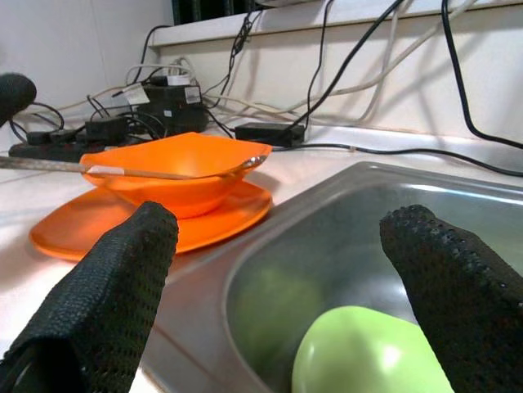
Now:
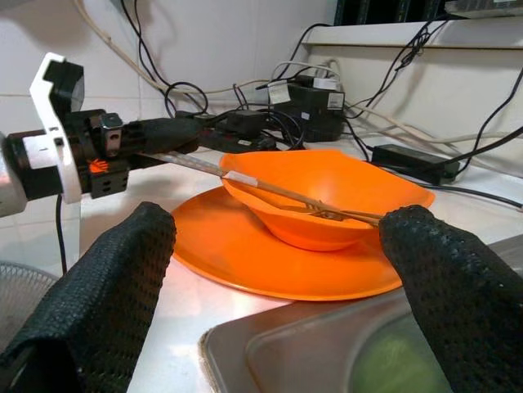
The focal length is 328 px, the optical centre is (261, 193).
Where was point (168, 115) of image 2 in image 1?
[19, 140]
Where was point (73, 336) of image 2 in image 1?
on the gripper
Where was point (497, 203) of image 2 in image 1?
[335, 149]
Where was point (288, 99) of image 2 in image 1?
[147, 100]
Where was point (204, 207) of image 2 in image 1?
[76, 210]
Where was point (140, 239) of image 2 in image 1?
on the gripper
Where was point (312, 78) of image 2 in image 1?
[165, 77]
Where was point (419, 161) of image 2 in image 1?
[272, 131]
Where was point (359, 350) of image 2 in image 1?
[233, 274]
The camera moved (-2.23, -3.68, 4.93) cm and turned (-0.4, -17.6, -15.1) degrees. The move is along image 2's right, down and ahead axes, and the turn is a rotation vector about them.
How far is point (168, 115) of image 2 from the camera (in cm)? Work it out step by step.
Match in image 1: (19, 140)
Lens distortion: small
With the camera's turn undone = (19, 140) rotated by (0.4, 17.6, 15.1) degrees = (166, 105)
Disparity in y = 105 − 115 = -10 px
Pixels from centre = 105 − 193 = -88 px
Depth = (focal length × move down − pixels from centre × move ahead) ÷ disparity = (328 × (-3.68) − (-88) × 4.93) ÷ (-10) = (-1207.04 − (-433.84)) ÷ (-10) = -773.2 ÷ (-10) = 77.3 cm
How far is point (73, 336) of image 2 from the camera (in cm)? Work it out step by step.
Match in image 1: it moves with the camera, so can't triangulate
Estimated depth ≈ 5.3 cm
